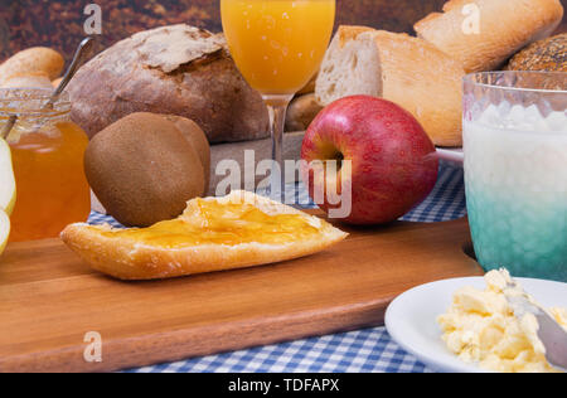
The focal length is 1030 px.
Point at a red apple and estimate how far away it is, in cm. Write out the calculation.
Location: (371, 158)
Opposite edges: (313, 121), (427, 194)
Size in the image = √((427 - 313)² + (194 - 121)²) = 135 px
Real size ≈ 7.9 cm
Depth = focal length × real size / size in the image = 1030 × 7.9 / 135 = 60.3 cm
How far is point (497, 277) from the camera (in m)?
0.449
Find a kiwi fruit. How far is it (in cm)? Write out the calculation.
Location: (144, 169)
Opposite edges: (86, 153), (203, 187)
Size in the image = √((203 - 86)² + (187 - 153)²) = 122 px
Real size ≈ 7.1 cm
Depth = focal length × real size / size in the image = 1030 × 7.1 / 122 = 59.9 cm
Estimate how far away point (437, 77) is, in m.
0.717
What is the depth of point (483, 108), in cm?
52.0
